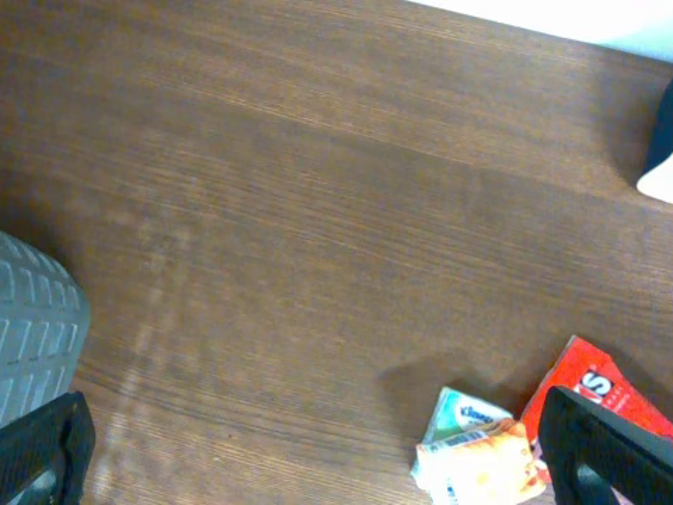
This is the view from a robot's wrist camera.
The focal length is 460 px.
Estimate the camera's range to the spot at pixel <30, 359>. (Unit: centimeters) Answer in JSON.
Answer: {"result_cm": 27.8}
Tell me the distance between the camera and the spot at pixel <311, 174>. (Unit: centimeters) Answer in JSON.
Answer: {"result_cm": 40.9}
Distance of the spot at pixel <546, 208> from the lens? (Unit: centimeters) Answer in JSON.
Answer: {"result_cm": 41.2}
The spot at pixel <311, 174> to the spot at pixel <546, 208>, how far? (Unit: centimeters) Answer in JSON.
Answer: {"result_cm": 21.1}
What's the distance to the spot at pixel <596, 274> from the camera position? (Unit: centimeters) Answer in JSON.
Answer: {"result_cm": 40.2}
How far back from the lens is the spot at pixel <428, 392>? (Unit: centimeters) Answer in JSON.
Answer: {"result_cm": 37.7}
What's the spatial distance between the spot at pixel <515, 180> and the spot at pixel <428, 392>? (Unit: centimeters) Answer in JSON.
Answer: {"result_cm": 20.3}
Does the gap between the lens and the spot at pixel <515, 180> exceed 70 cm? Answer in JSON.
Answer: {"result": false}
